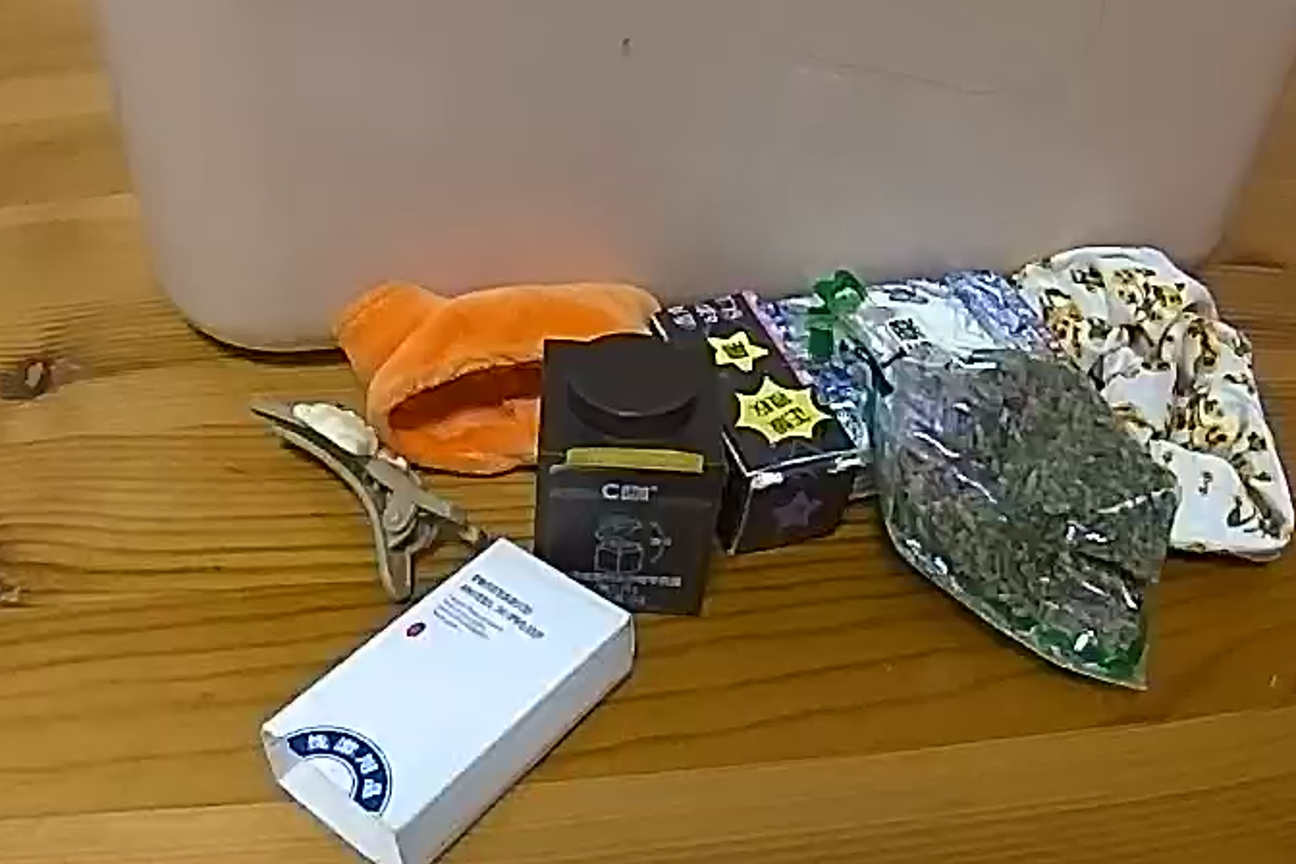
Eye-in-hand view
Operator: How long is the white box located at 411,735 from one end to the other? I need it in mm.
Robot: My estimate is 61 mm.
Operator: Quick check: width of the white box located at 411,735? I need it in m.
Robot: Around 0.034 m, I'd say.
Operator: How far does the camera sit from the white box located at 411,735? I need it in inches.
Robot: Roughly 9.2 in from the viewpoint.
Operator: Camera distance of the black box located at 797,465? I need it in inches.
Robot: 10.3 in from the camera.
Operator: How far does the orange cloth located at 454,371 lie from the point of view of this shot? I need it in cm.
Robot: The camera is 27.8 cm from the orange cloth located at 454,371.
